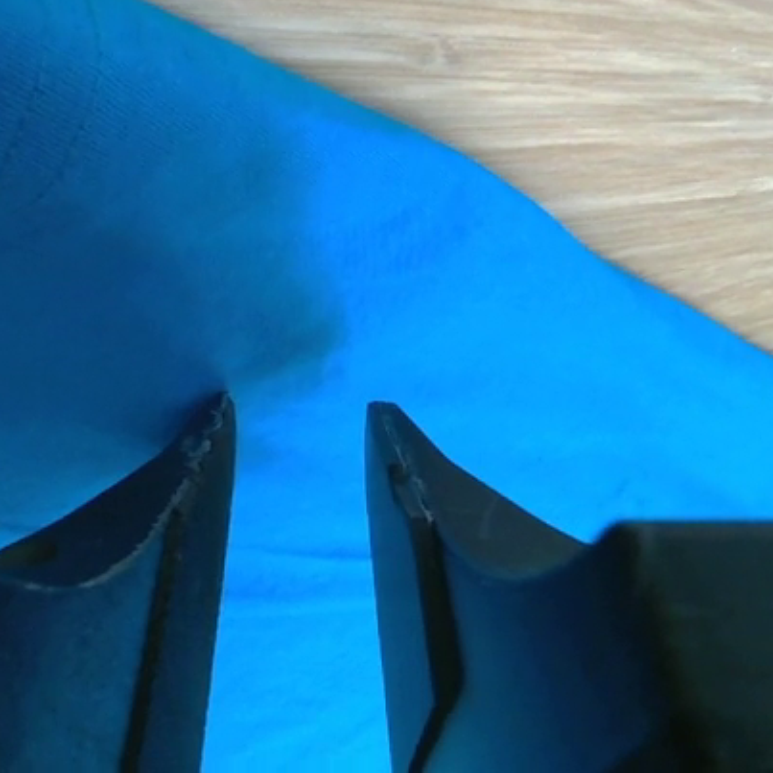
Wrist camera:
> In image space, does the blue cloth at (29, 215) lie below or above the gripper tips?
above
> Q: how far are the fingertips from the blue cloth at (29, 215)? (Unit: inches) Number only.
2.6
